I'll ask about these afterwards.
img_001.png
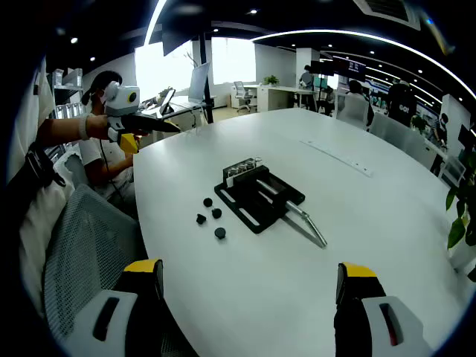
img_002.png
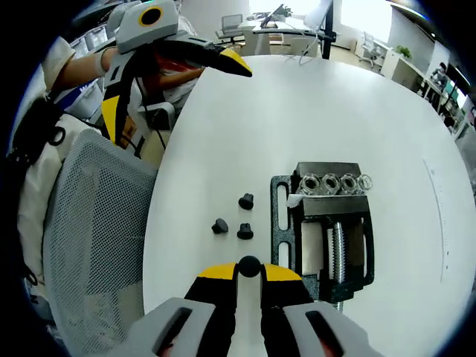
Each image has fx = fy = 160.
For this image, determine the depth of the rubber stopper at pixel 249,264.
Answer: Approximately 11.6 cm
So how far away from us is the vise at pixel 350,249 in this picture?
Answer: Approximately 13.1 cm
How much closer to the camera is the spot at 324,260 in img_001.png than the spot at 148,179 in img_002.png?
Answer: 3.4 cm
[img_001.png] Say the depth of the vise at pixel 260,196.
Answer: Approximately 29.3 cm
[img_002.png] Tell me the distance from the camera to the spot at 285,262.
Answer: Approximately 16.4 cm
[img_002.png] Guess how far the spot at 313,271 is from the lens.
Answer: Approximately 13.4 cm
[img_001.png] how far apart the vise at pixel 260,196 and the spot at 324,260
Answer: Approximately 16.3 cm
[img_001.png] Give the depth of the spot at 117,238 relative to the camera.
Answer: Approximately 21.5 cm
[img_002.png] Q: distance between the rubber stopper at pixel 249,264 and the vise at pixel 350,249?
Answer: Approximately 11.0 cm
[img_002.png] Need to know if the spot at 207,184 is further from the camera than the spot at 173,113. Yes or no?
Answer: No
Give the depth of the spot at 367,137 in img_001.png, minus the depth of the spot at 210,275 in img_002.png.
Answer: 55.7 cm
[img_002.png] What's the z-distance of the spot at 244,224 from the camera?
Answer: Approximately 18.3 cm
